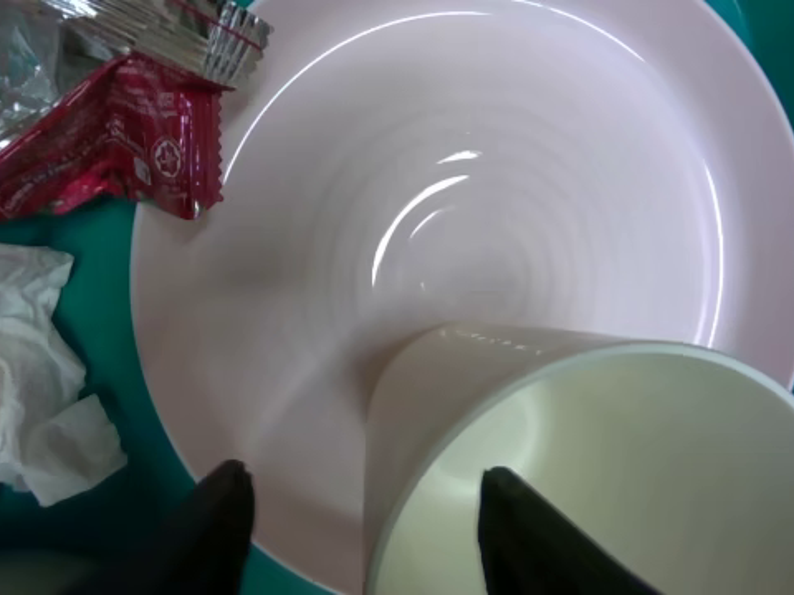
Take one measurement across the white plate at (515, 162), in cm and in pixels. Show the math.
Physical span ≈ 18.5 cm
Edge pixels: (145, 375), (765, 79)
Apparent span = √((765 − 145)² + (375 − 79)²) = 687 px
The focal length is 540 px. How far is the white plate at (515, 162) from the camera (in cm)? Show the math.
Depth = focal length × physical span ÷ apparent span = 540 × 18.5 ÷ 687 = 14.5 cm
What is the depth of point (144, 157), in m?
0.117
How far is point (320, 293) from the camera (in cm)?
15.4
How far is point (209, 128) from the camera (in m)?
0.122
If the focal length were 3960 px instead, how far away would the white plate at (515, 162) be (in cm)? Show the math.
Depth = focal length × physical span ÷ apparent span = 3960 × 18.5 ÷ 687 = 106.6 cm
